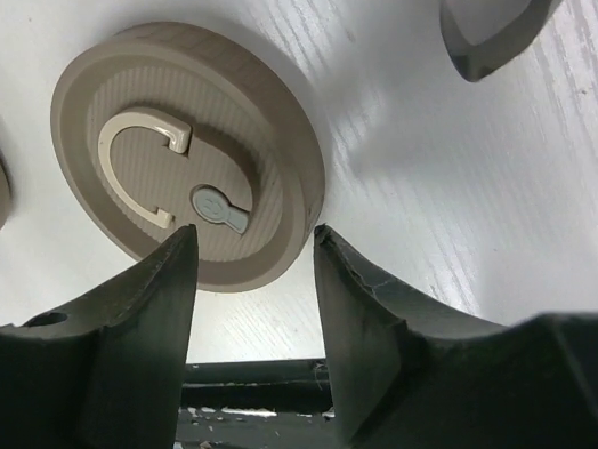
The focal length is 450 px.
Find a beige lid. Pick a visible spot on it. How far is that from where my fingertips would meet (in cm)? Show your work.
Where the fingertips would meet: pixel (254, 231), depth ≈ 14.9 cm
Beige lid: pixel (177, 130), depth ≈ 15.8 cm
Forward = object depth − fingertip depth = 15.8 − 14.9 = 0.9 cm
Right of the fingertips ≈ -2.8 cm
Down from the fingertips ≈ -3.5 cm
Total distance = √(forward² + right² + down²) = √(0.9² + (-2.8)² + (-3.5)²) = 4.6 cm
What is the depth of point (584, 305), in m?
0.151
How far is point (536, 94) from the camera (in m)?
0.122
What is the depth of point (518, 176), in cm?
13.6
